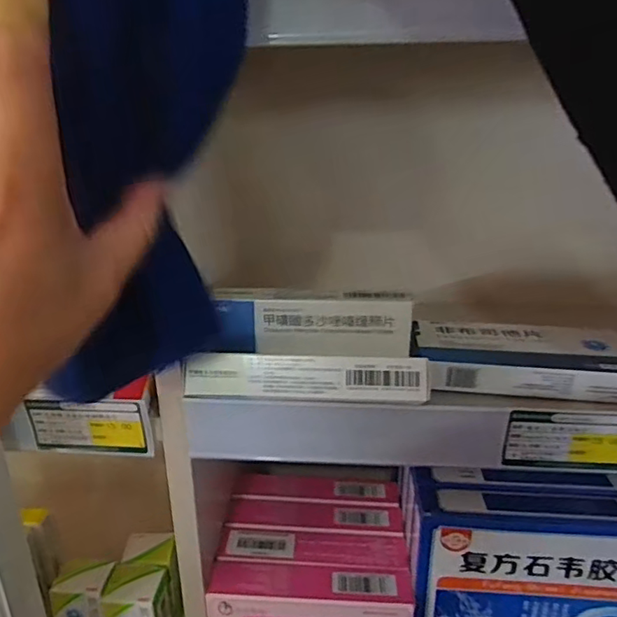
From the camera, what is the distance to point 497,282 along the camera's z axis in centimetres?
47.9

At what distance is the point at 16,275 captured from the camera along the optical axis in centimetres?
17.9

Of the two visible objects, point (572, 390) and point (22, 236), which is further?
point (572, 390)

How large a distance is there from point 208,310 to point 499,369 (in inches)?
7.23

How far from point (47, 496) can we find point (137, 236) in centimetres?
46.2

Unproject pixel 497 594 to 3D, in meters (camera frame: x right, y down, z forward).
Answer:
(0.126, 0.192, 0.372)

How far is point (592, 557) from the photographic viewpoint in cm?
36.1

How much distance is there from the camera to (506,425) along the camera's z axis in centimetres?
31.3

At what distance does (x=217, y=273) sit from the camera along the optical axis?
48.1 centimetres

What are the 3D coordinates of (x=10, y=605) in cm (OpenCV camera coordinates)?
(-18.3, 18.2, 33.0)

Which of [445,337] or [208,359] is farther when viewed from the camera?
[445,337]

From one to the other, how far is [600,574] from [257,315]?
280 mm

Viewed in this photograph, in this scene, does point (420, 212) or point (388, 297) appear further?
point (420, 212)

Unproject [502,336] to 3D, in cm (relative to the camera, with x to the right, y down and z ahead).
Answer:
(13.2, 1.9, 38.4)

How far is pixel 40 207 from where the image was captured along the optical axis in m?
0.181

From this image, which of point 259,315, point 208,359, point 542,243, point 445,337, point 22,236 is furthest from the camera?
point 542,243

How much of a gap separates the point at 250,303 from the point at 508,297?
0.837 ft

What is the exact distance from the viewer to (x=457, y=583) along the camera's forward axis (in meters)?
0.371

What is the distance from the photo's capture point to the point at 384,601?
1.202 feet

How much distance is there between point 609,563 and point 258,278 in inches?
13.05

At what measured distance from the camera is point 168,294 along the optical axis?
0.266 metres

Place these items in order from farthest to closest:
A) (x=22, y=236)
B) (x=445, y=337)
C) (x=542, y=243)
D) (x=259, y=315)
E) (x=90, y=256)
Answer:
(x=542, y=243), (x=445, y=337), (x=259, y=315), (x=90, y=256), (x=22, y=236)

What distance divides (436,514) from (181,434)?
17.0 centimetres
